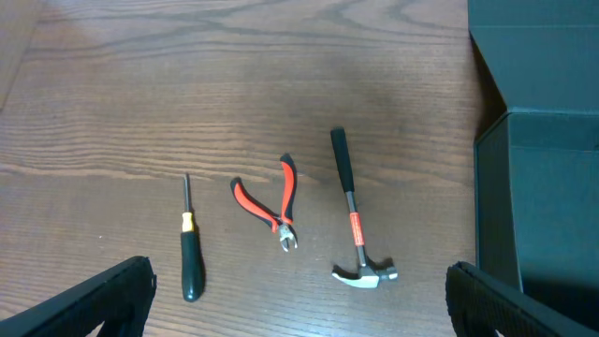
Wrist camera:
Does shifting the screwdriver located at (192, 268) leftward increase its distance from the gripper? Reply YES or NO.
Answer: YES.
To get to the hammer located at (372, 272) in this view, which way must the screwdriver located at (192, 268) slide, left or right?
Answer: right
In the camera's frame, what displacement brings the pliers located at (279, 223) to where the screwdriver located at (192, 268) is? Give left/right, up/down and forward/back. In meters, please. Count right and up and forward as positive.
Answer: -0.098, -0.050, -0.007
